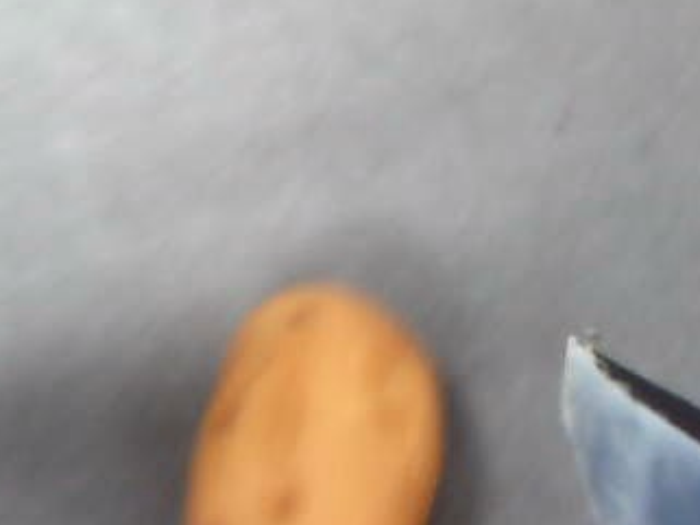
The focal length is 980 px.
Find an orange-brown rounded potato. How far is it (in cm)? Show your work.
Pixel: (321, 438)
Edges: (197, 445), (432, 493)
Apparent span = sqrt((432 - 197)**2 + (493 - 445)**2) = 240 px
Physical span ~ 6.1 cm
Distance = focal length * physical span / apparent span = 980 * 6.1 / 240 = 24.9 cm
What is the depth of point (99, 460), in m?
0.292
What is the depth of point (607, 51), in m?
0.352
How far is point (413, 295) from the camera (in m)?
0.310
